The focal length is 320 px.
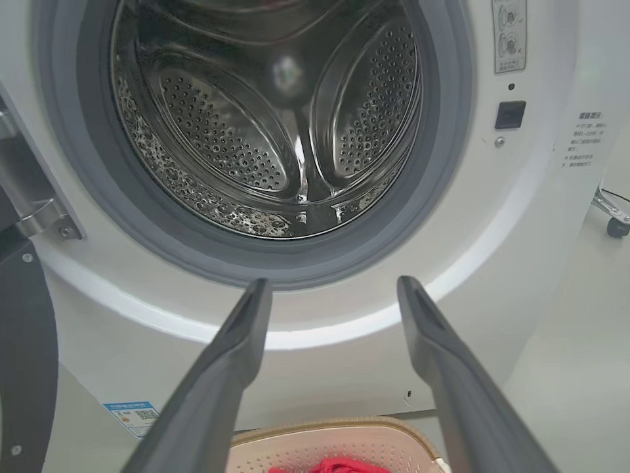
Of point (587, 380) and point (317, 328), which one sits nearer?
point (317, 328)

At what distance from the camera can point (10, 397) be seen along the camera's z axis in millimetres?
216

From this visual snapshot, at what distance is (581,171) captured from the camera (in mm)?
243

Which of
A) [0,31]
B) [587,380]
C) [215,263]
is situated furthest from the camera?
[587,380]

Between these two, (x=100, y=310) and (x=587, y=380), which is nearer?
(x=100, y=310)

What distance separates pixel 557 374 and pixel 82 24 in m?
0.822

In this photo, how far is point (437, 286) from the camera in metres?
0.312

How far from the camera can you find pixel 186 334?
0.331m

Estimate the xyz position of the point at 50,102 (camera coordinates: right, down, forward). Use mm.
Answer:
(-181, -92, 219)

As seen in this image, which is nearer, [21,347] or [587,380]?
[21,347]

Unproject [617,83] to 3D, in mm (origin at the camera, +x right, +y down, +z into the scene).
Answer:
(208, -106, 203)

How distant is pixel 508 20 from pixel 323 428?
39.4 cm

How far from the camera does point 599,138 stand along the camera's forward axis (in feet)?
0.745

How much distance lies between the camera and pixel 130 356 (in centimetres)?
34.4

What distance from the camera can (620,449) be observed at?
47.8 cm

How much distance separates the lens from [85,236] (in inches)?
10.88

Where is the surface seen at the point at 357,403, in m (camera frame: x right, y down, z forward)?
(0.059, 0.227, 0.441)

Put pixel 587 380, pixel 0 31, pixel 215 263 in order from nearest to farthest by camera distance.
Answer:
pixel 0 31, pixel 215 263, pixel 587 380

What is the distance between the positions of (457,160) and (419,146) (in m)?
0.033

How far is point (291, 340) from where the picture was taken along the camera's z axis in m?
0.347

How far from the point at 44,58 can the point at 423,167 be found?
0.889 ft

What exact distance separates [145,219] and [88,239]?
2.08 inches

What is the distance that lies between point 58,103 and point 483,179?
12.35 inches
